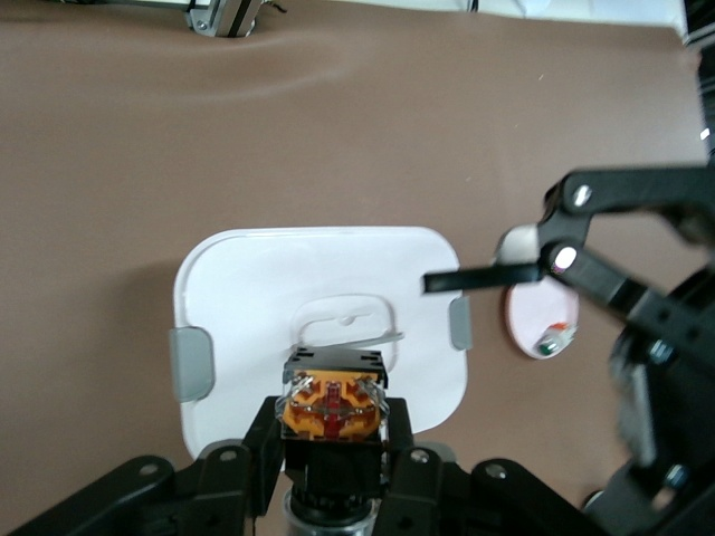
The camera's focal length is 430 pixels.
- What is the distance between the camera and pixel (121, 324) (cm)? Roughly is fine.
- 49 centimetres
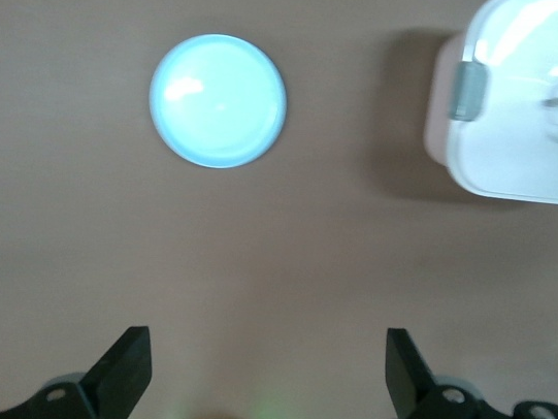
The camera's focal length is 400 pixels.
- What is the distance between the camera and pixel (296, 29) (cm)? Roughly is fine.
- 56 centimetres
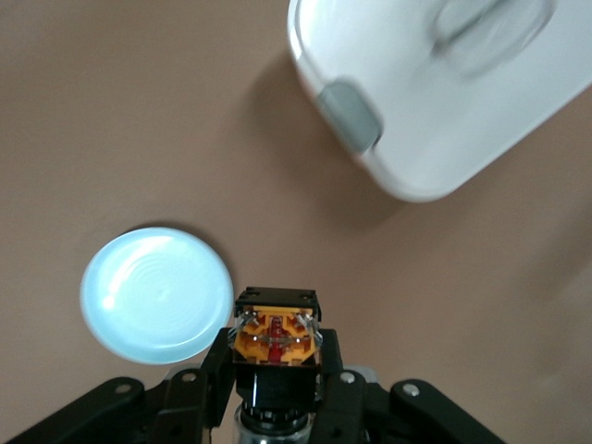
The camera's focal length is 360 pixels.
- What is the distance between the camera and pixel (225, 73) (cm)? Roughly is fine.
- 44 centimetres
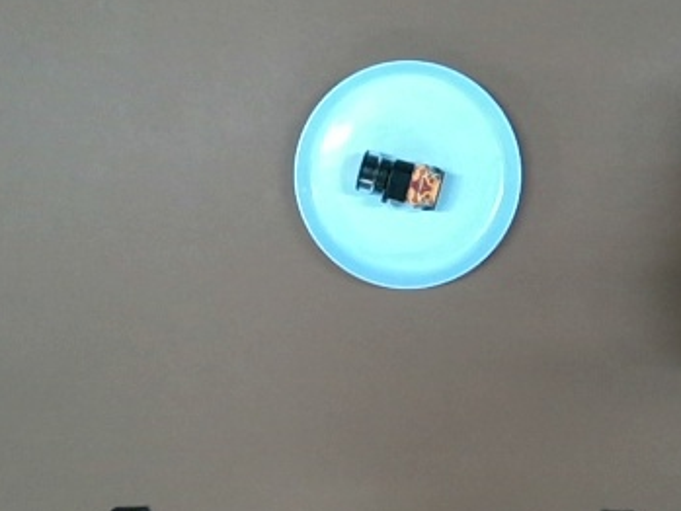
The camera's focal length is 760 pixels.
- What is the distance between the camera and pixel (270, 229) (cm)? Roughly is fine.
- 65 centimetres
